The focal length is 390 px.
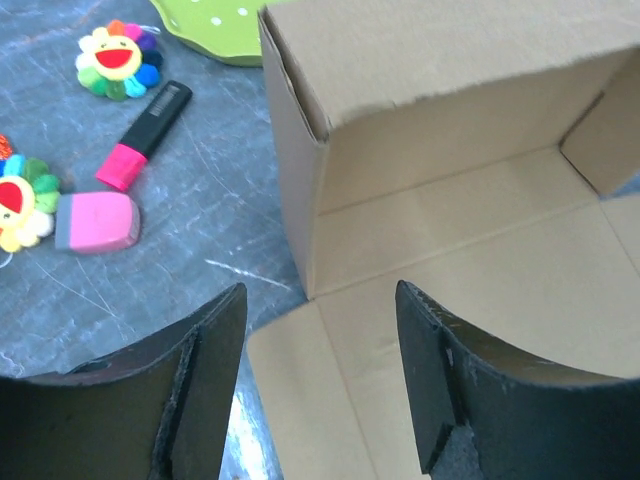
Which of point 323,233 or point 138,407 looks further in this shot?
point 323,233

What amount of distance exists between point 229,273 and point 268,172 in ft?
0.289

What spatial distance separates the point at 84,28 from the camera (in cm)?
35.5

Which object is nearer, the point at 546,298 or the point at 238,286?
the point at 238,286

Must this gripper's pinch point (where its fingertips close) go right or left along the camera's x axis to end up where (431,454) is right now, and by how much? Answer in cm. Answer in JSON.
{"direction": "right", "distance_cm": 2.9}

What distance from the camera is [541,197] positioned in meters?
0.323

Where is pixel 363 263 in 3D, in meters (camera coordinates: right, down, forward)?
(0.029, 0.017, 0.301)

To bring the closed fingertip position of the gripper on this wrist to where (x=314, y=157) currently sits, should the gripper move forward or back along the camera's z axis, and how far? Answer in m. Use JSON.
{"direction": "back", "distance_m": 0.021}

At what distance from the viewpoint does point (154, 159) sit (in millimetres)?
319

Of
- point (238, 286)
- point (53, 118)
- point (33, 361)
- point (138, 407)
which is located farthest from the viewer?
point (53, 118)

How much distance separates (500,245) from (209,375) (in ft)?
0.886

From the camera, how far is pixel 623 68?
26.0cm

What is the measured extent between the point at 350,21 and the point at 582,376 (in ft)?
0.420

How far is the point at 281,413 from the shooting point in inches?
10.47

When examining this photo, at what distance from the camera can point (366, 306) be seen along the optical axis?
0.952 feet

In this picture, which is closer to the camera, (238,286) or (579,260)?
(238,286)

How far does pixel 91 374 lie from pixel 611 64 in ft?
1.066

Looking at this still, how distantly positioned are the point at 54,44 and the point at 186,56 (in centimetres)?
11.9

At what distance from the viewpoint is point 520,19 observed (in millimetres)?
146

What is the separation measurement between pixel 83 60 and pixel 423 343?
365 millimetres

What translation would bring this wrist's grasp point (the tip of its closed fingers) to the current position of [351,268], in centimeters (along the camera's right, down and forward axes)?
(2.1, 0.2, 15.0)

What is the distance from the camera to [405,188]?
0.321 metres

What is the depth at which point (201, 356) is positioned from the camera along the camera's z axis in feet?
0.306

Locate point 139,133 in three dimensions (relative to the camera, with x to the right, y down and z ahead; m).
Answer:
(-0.147, -0.085, 0.309)

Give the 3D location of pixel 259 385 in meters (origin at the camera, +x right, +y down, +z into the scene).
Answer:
(-0.046, 0.100, 0.271)

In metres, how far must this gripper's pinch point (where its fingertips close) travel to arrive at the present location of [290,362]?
0.146

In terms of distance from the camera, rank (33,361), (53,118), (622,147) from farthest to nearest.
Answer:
1. (53,118)
2. (622,147)
3. (33,361)
